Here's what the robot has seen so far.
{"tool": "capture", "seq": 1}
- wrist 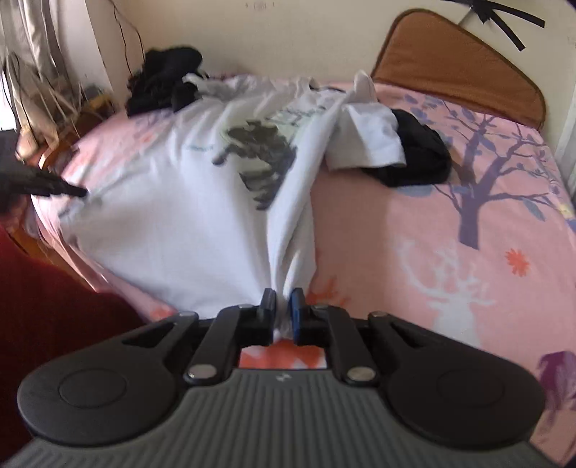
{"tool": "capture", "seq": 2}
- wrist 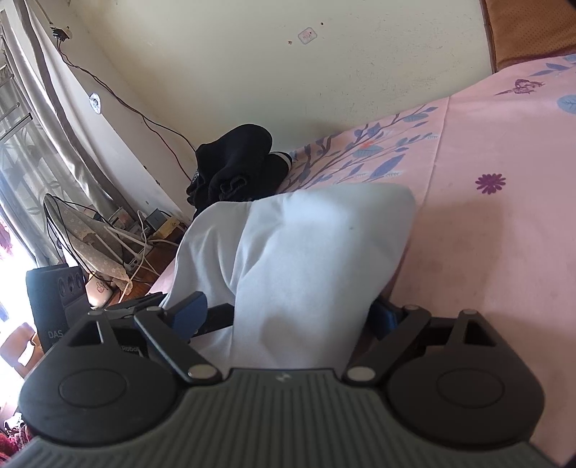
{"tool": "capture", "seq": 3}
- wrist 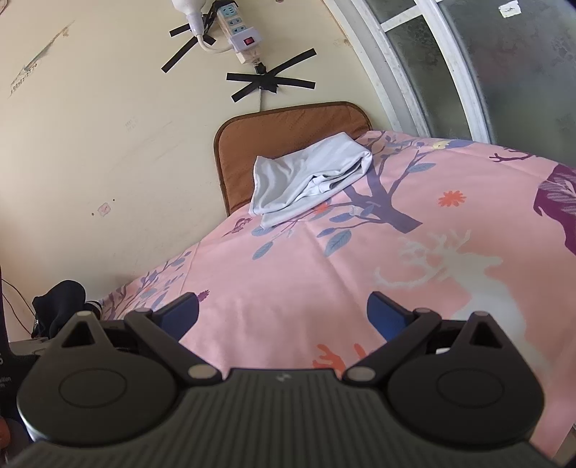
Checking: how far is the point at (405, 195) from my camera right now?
29.7 cm
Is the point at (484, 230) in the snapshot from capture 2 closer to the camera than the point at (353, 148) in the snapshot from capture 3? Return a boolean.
True
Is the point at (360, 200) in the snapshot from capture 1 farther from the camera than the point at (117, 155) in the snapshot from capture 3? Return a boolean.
False
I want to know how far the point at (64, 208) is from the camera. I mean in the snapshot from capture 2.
60.2 cm
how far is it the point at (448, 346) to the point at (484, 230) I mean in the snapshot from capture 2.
10.0 cm
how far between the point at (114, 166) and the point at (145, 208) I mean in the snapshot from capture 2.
20.0 cm
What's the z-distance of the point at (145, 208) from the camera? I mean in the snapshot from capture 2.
91.5 cm
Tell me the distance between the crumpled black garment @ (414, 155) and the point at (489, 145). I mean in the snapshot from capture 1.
19.0 cm
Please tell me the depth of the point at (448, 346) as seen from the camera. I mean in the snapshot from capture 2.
6.1 cm
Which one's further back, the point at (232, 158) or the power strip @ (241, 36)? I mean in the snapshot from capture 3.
The point at (232, 158)
